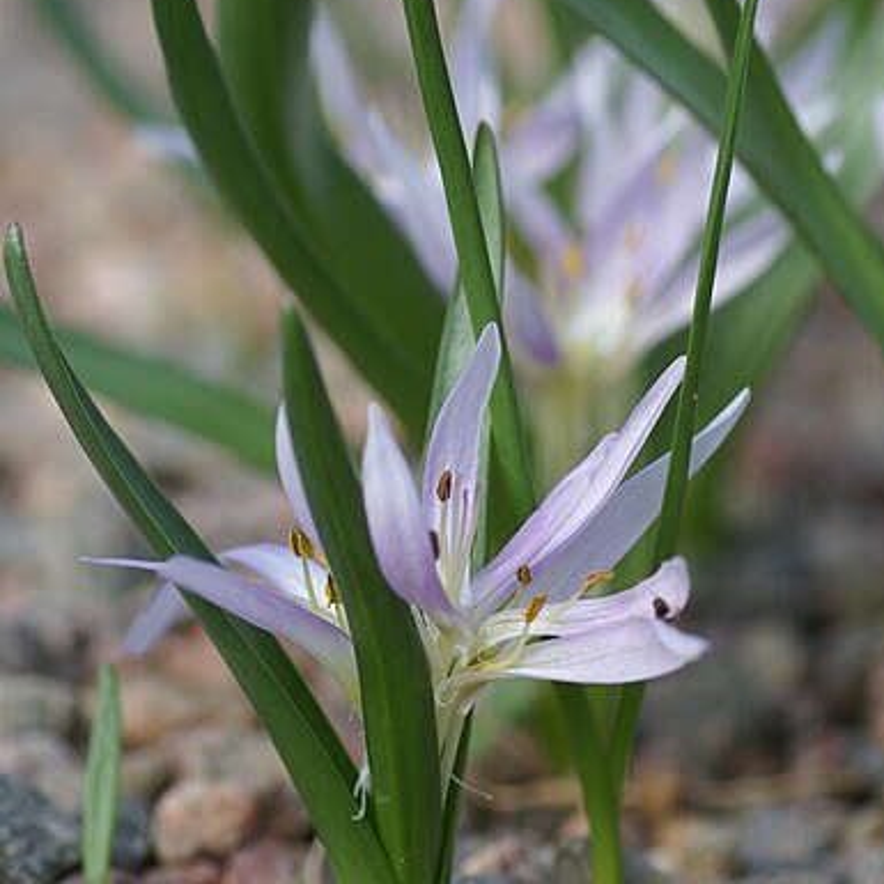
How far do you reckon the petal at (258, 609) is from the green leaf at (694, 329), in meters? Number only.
0.037

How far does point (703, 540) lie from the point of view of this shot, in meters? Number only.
0.376

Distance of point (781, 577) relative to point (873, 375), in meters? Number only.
0.081

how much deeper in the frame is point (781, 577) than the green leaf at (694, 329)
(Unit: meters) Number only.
0.128

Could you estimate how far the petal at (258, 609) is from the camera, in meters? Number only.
0.233

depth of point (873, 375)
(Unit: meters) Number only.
0.444

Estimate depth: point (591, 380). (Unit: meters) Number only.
0.309

